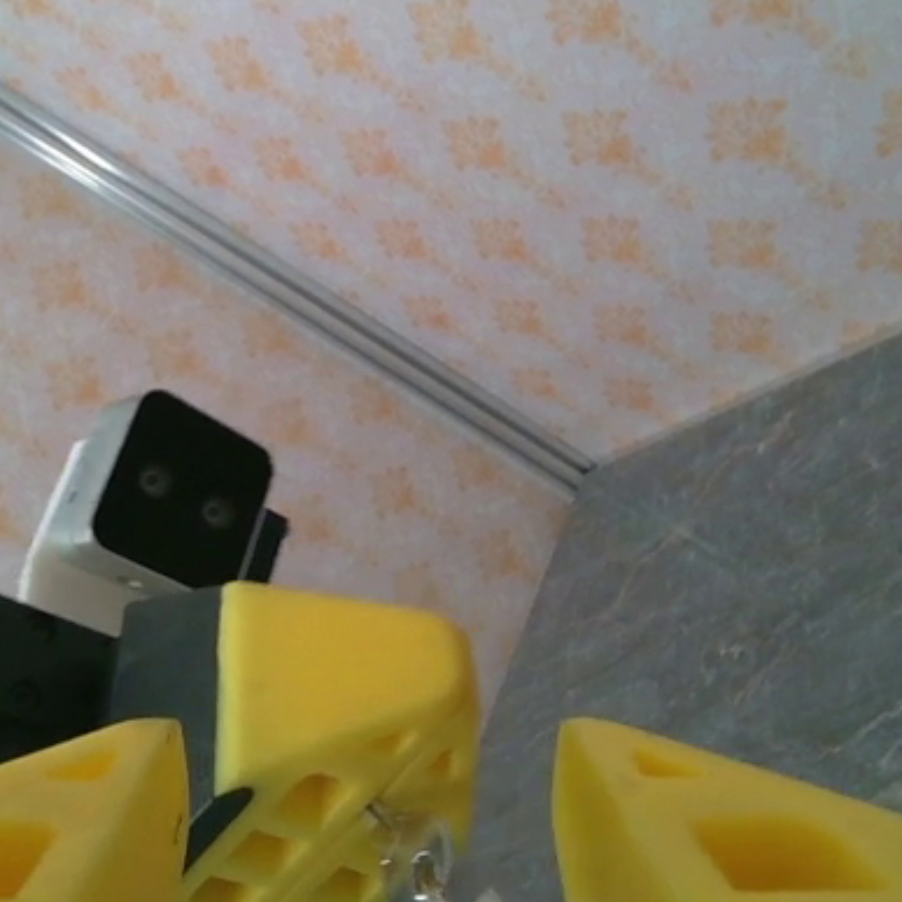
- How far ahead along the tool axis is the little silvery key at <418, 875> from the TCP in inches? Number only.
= 1.3
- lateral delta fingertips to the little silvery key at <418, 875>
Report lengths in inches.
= right 0.3
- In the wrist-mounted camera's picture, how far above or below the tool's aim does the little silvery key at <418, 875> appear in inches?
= down 2.3
